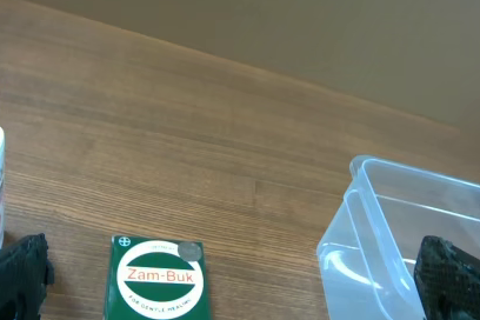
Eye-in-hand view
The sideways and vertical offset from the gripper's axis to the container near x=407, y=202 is 14.4 centimetres to the right and 13.0 centimetres down.
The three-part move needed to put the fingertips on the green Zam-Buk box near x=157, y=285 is 4.9 centimetres to the left, 12.5 centimetres down and 9.7 centimetres forward.
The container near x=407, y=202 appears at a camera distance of 31.8 centimetres.
